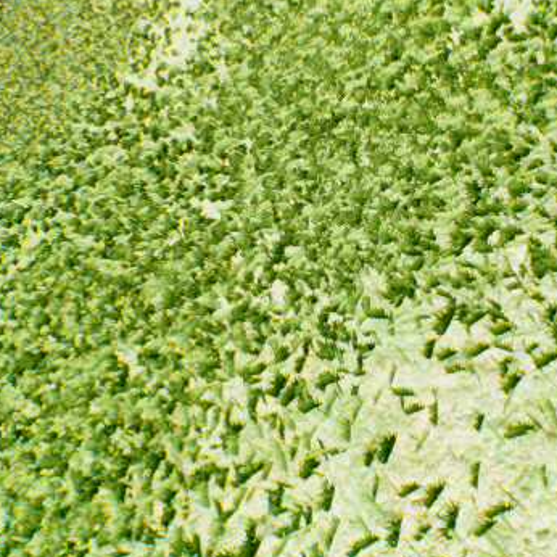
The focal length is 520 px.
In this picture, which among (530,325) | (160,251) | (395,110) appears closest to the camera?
(530,325)

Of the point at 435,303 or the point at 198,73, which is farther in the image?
the point at 198,73

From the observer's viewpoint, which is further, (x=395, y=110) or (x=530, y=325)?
(x=395, y=110)

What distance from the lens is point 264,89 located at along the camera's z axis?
4.18 metres

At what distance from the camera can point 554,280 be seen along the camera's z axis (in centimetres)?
195

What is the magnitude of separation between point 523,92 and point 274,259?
1668 millimetres

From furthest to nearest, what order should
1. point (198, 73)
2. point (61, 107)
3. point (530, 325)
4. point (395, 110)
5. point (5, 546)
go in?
point (61, 107) > point (198, 73) > point (5, 546) > point (395, 110) > point (530, 325)

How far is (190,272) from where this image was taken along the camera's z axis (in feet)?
11.5

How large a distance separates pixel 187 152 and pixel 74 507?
2.63m

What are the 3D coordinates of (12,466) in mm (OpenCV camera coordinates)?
(-1644, 1133, 3785)

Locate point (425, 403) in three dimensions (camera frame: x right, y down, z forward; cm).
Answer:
(60, 49, 212)

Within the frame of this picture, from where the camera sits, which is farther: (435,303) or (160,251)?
(160,251)

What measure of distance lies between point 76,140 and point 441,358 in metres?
5.37

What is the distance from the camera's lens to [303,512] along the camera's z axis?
7.34ft

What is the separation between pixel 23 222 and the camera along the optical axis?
604cm

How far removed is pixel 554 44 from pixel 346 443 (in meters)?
2.23

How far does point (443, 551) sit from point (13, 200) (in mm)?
6364

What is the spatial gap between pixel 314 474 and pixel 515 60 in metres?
2.31

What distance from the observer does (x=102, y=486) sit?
301 cm

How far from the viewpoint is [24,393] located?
13.5 feet

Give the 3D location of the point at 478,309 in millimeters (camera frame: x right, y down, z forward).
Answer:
(833, 124, 2082)

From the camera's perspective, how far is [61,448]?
11.5 feet

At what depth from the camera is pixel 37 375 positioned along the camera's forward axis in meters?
4.10
